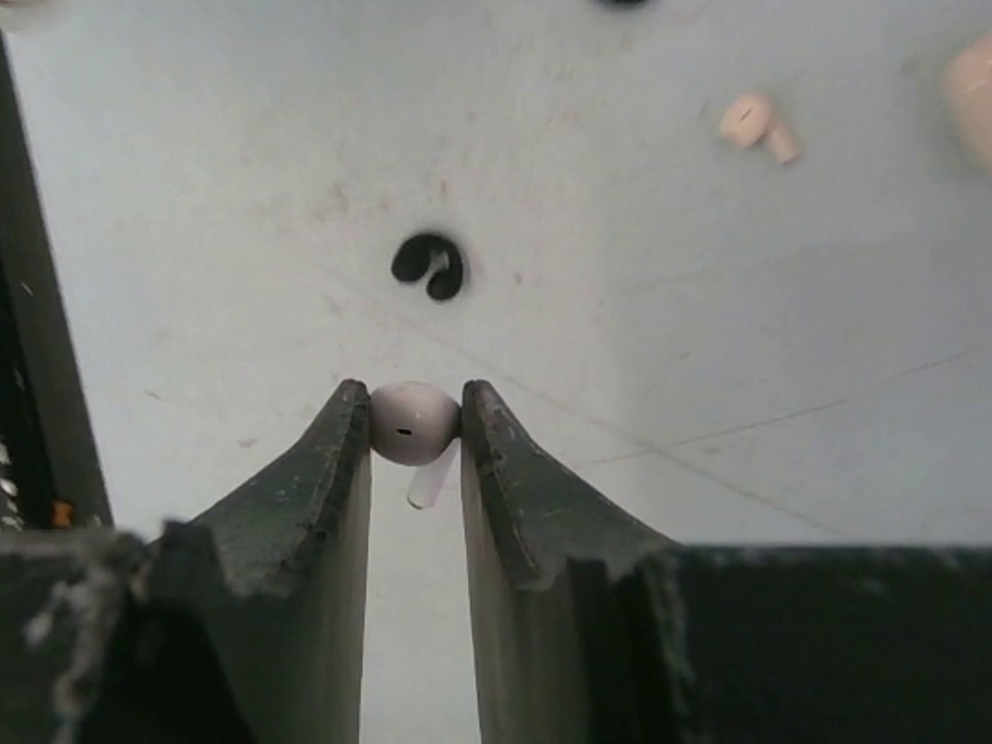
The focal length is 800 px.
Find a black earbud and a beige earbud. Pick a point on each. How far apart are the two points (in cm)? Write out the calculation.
Black earbud: at (426, 254), depth ≈ 28.6 cm
Beige earbud: at (748, 124), depth ≈ 28.4 cm
Difference across the image ≈ 12.4 cm
Depth difference = 28.6 − 28.4 = 0.2 cm
Total distance = √(difference across the image² + depth difference²) = √(12.4² + 0.2²) = 12.4 cm
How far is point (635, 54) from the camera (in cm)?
28.7
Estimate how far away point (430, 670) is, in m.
0.31
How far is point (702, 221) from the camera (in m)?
0.29
